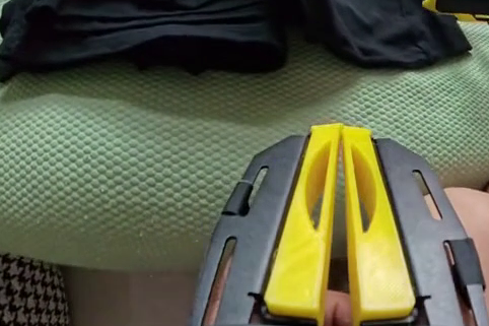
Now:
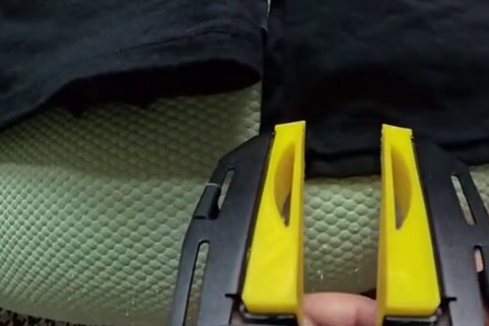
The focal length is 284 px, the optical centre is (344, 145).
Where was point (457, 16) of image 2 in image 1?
[422, 47]
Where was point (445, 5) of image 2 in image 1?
[415, 39]
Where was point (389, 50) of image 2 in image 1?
[377, 61]
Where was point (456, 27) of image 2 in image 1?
[421, 53]
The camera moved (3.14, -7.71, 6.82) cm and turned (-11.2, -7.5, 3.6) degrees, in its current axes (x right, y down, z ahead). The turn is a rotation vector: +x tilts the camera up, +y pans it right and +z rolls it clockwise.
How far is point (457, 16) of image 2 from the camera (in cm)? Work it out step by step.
In image 1: (422, 47)
Lens distortion: too large to triangulate
Depth ≈ 20.5 cm
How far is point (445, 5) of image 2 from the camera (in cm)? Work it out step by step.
In image 1: (415, 39)
Lens distortion: too large to triangulate
Depth ≈ 20.5 cm
